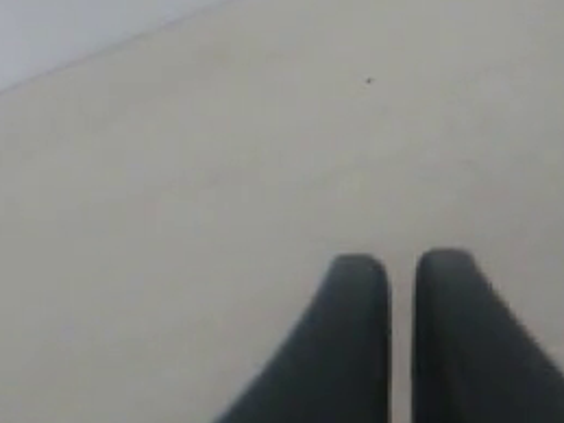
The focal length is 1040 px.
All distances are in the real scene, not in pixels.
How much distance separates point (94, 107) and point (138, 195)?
10.8 centimetres

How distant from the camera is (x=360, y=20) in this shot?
1.867ft

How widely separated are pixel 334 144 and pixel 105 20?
23.2 cm

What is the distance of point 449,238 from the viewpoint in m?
0.409

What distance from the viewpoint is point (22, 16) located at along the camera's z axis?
646 mm

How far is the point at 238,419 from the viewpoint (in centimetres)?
8.3

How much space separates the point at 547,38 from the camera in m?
0.488

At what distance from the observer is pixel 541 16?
50.3 centimetres

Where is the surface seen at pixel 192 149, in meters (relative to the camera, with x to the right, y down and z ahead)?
(-0.044, -0.031, 0.530)

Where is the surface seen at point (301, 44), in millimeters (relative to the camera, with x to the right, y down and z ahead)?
(10, -91, 572)

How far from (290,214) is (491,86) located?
110mm

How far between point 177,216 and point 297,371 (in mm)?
403

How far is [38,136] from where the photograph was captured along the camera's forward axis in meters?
0.604

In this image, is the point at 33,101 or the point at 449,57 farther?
the point at 33,101

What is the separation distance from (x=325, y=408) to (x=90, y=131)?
0.515 metres

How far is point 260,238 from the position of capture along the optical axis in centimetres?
45.5

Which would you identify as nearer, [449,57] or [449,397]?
[449,397]

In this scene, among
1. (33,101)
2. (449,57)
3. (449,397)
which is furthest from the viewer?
(33,101)

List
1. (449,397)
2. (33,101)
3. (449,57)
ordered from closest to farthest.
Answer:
(449,397)
(449,57)
(33,101)

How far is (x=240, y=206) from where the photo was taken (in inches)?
18.86

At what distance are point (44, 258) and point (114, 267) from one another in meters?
0.043

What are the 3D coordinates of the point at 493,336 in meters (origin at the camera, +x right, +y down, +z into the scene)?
(0.019, 0.012, 0.097)

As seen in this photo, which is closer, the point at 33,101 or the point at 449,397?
the point at 449,397
